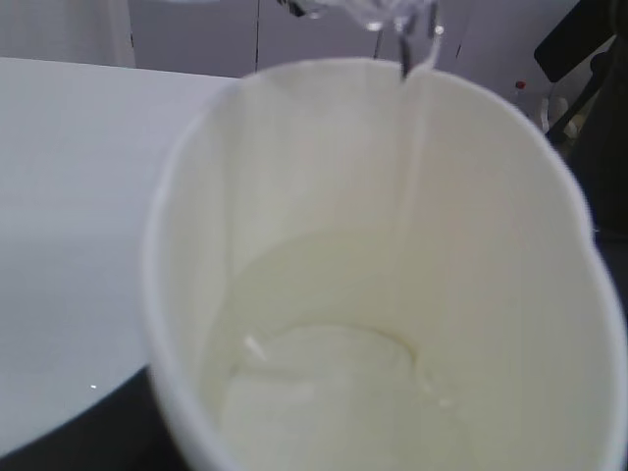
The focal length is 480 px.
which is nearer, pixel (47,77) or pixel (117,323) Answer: pixel (117,323)
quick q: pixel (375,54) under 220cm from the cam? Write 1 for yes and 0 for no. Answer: 1
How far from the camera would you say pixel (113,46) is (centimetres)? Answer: 143.5
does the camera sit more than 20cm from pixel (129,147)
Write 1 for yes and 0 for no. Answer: 1
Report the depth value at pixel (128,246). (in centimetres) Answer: 28.1
